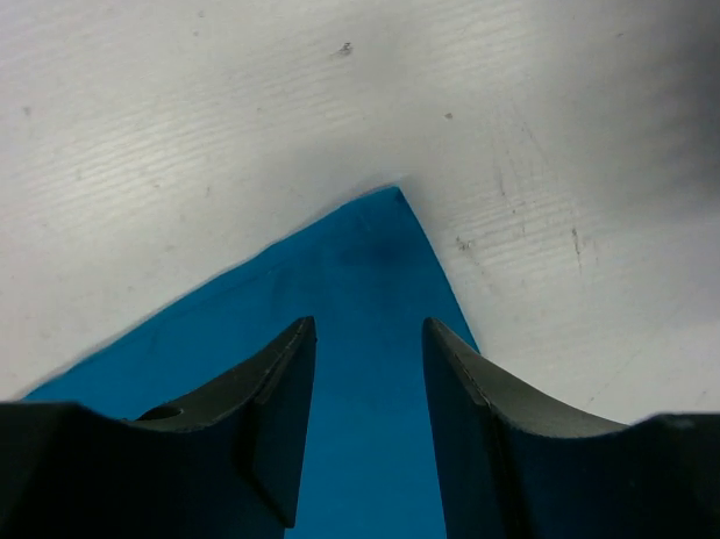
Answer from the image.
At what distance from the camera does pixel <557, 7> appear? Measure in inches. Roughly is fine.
6 in
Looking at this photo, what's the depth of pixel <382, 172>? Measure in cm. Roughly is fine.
17 cm
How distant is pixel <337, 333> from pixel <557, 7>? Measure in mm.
141 mm
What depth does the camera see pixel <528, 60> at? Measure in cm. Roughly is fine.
15 cm
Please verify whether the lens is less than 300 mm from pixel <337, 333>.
Yes
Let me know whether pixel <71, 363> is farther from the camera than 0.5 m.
No
